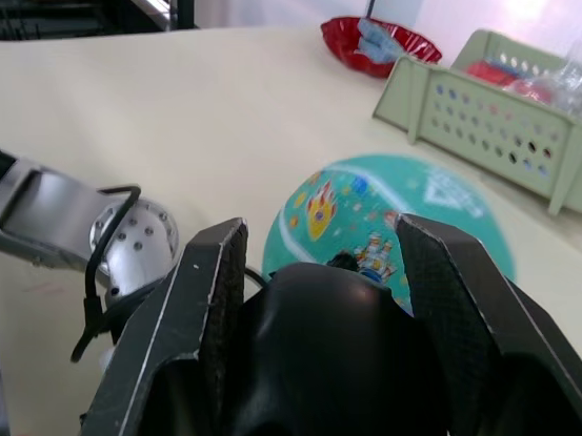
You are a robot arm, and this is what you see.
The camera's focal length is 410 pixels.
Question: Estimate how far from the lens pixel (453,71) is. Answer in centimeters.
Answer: Roughly 51.3 centimeters.

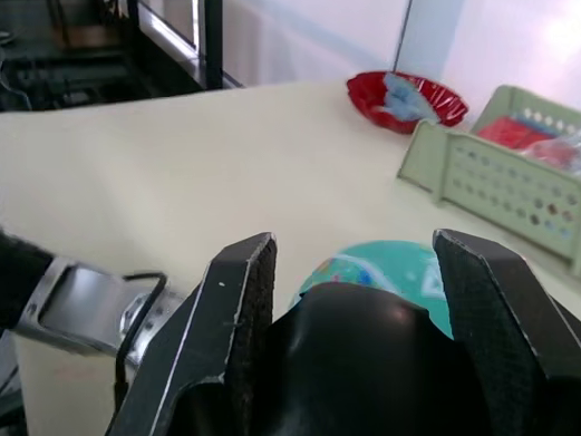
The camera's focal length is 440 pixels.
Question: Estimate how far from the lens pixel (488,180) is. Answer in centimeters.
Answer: Roughly 55.2 centimeters.

